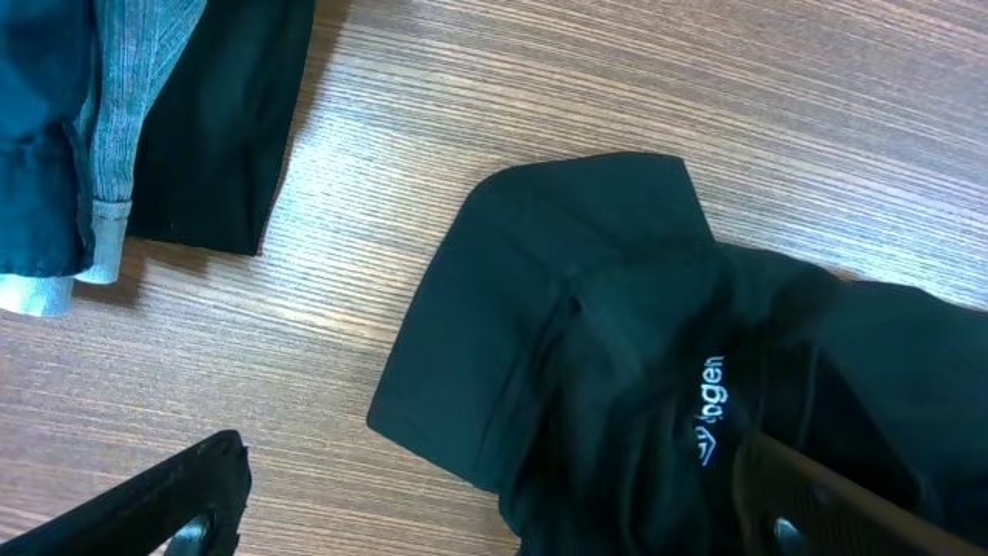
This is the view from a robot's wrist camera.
Vertical direction in the photo, the dark fabric located at <213, 133> to the black fabric located at <33, 247>: down.
In the image, the sideways direction toward the dark fabric located at <213, 133> for the gripper is left.
Compared with the jaws, the black fabric located at <33, 247> is further to the left in the image.
